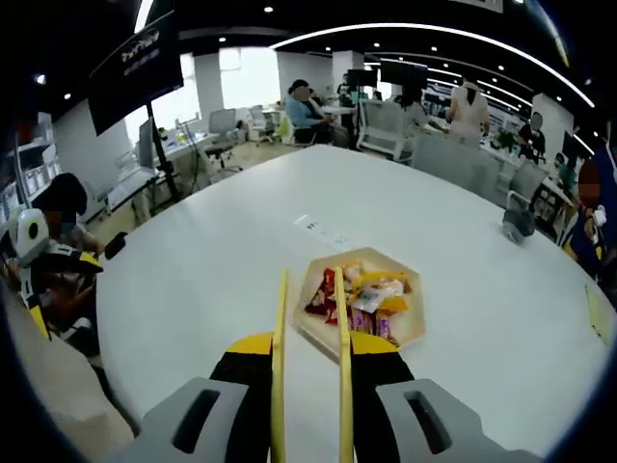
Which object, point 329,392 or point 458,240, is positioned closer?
point 329,392

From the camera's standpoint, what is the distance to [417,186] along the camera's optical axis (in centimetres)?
63.8

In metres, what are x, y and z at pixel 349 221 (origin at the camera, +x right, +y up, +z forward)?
(0.091, 0.041, 0.489)

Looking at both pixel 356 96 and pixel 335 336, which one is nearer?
pixel 335 336

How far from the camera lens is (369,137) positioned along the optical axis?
1797 mm

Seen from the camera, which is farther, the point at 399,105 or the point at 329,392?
the point at 399,105

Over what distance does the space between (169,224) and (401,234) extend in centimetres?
66.0

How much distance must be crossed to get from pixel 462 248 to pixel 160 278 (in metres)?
0.710

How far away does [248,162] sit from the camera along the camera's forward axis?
3168mm

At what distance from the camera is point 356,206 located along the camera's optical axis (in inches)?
21.27

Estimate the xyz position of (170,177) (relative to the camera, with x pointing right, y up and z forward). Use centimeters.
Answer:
(-68.3, 29.5, 77.6)

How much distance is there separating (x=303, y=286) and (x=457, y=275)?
0.316m

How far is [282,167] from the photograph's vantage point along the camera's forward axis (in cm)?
78.8

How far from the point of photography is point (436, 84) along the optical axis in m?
4.370

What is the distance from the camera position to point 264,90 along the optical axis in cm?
414.5

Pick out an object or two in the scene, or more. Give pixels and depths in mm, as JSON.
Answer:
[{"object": "flat label strip", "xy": [323, 231], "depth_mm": 462}, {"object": "hexagonal wooden tray", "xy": [410, 333], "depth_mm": 246}]

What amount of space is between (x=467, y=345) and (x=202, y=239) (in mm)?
601

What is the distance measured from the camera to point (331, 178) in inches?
26.81
